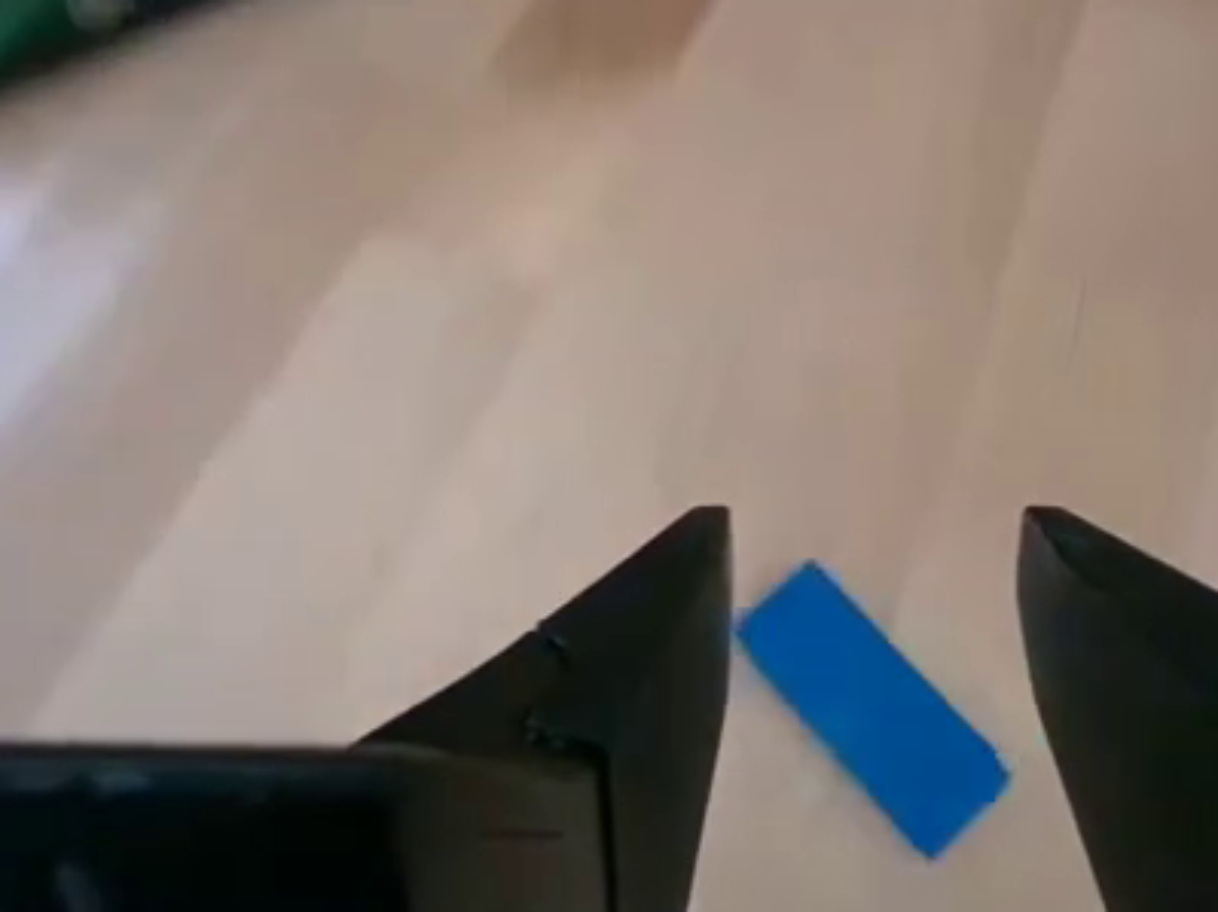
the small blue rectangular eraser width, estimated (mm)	20
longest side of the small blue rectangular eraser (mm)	50
